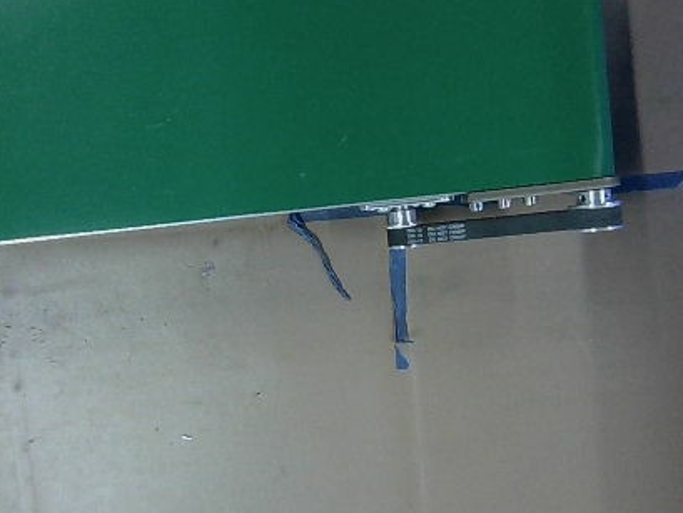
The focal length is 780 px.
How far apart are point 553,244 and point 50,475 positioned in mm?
348

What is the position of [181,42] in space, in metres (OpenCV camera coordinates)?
(-0.083, -0.111, 0.403)

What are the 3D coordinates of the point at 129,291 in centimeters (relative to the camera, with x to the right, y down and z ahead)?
(-13.2, 2.2, 48.1)

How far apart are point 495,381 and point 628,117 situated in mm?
180

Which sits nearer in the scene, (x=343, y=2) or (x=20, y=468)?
(x=343, y=2)

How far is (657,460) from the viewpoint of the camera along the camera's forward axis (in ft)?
1.602

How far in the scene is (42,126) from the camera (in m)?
0.405

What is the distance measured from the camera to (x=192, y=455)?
0.488 m

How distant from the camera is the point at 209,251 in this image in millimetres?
480

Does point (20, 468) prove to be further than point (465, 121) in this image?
Yes

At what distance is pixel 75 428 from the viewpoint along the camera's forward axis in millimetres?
487

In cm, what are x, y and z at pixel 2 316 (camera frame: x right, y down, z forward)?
(-21.2, 3.8, 48.2)

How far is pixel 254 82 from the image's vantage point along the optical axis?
0.404 meters

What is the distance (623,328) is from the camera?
0.483 meters

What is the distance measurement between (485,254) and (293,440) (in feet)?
0.548

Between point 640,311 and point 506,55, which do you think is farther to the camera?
point 640,311

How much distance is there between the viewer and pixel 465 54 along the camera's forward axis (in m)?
0.403

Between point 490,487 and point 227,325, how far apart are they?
0.637ft

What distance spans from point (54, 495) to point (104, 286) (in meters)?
0.139

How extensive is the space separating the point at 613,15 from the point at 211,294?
296 millimetres

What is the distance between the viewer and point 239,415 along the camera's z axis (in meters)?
0.486
